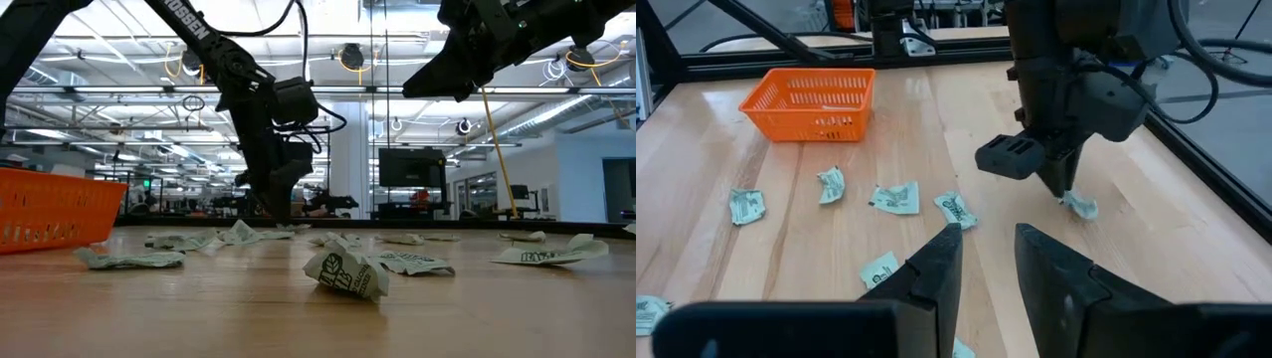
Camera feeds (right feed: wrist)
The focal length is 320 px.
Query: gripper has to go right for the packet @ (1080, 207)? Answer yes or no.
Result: Yes
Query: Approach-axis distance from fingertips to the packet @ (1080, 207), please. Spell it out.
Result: Twenty-three centimetres
